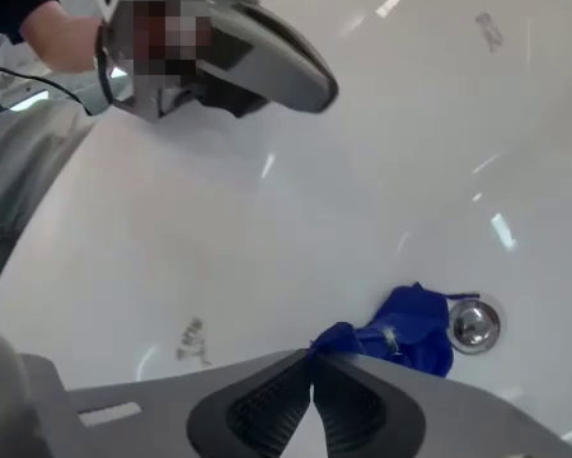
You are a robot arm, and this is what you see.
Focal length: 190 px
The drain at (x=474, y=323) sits 14.4 cm from the camera.
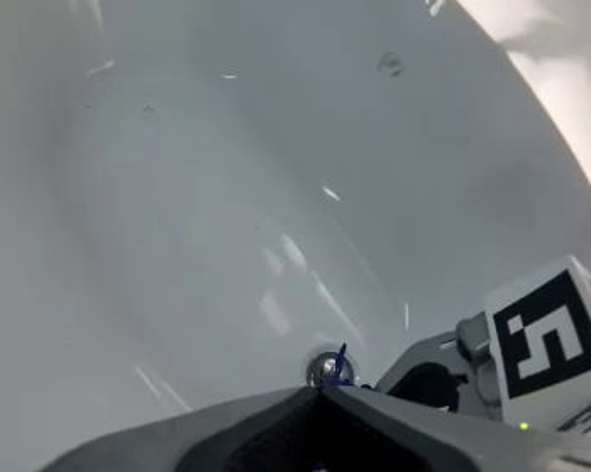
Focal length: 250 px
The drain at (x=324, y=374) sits 30.7 cm from the camera.
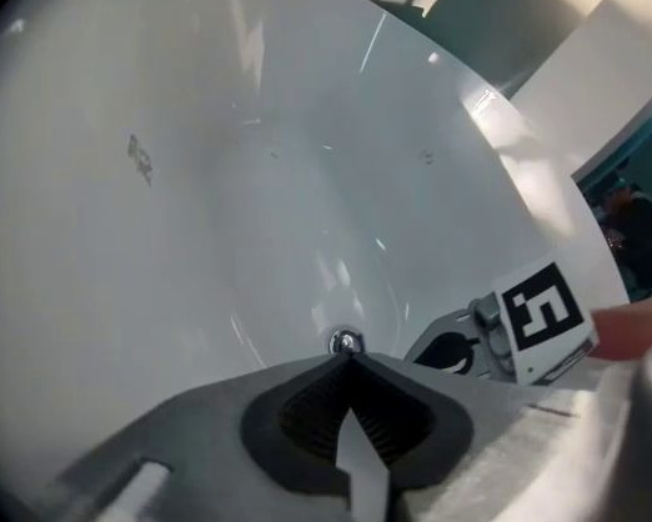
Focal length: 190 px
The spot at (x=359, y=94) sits 42.9 cm from the camera.
